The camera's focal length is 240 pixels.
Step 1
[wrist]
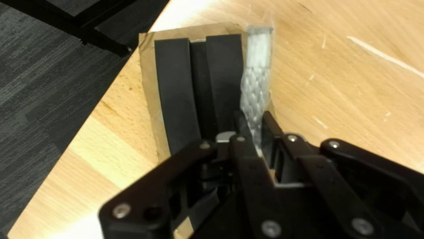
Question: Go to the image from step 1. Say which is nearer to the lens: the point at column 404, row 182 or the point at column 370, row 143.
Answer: the point at column 404, row 182

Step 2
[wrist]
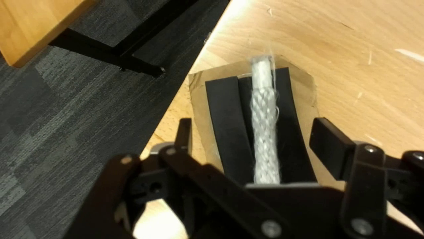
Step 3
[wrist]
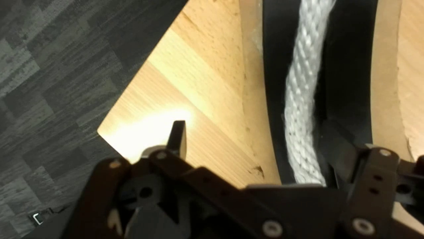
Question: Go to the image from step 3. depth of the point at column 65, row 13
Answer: 49 inches

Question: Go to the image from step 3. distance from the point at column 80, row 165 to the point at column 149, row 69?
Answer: 62 inches

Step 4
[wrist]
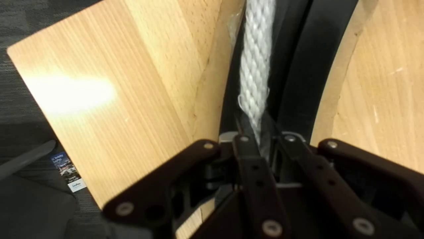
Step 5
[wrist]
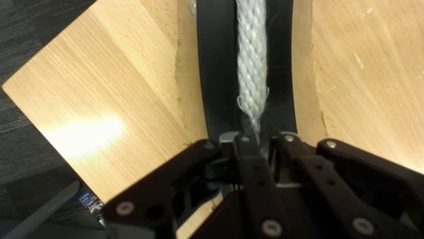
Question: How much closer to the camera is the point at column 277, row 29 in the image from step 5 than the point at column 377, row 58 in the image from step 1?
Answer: 3 inches

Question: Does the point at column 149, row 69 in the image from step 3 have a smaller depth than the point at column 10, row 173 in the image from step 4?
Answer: yes

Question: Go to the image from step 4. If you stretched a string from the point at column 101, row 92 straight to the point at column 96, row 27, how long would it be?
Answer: 2 inches

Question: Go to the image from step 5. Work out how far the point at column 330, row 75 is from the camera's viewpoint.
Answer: 9 inches

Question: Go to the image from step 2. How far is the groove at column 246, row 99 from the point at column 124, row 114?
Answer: 45 inches

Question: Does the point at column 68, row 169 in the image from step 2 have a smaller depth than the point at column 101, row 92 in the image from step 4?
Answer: no

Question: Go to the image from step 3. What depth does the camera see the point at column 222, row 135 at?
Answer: 10 inches

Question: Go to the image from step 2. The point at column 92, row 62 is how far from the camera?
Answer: 50 inches

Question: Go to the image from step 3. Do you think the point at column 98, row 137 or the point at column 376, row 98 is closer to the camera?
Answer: the point at column 376, row 98

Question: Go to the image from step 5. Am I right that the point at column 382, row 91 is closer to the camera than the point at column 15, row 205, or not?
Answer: yes

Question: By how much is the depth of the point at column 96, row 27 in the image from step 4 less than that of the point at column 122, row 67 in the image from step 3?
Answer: 41 inches

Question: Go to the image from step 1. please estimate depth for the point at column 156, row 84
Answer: 7 inches

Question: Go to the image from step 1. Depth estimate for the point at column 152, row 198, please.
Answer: 3 inches

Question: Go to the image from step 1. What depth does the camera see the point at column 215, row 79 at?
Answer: 7 inches

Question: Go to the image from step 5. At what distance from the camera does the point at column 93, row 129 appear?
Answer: 10 inches

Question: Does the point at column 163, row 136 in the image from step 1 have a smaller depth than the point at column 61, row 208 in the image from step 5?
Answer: yes

